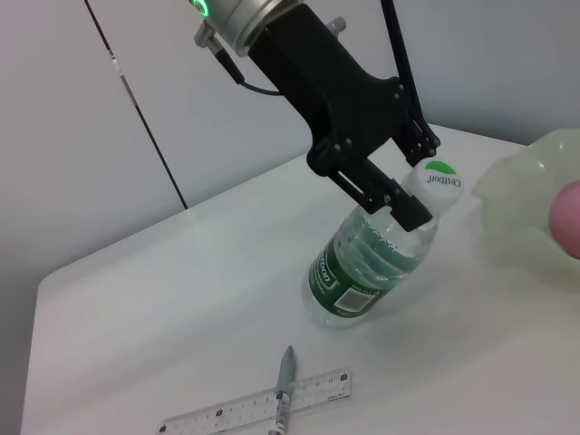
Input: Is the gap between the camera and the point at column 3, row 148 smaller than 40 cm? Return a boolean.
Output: False
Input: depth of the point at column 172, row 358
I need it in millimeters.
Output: The camera is separated from the point at column 172, row 358 by 496 mm.
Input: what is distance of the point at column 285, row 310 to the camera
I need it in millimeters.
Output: The camera sees the point at column 285, row 310 at a depth of 502 mm.
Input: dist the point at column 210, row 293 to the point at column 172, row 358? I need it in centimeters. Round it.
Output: The actual distance between the point at column 210, row 293 and the point at column 172, row 358 is close to 10 cm.
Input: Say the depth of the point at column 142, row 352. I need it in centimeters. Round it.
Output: Looking through the camera, the point at column 142, row 352 is about 52 cm away.
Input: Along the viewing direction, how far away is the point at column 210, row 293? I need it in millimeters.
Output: In this image, the depth of the point at column 210, row 293 is roughly 577 mm.
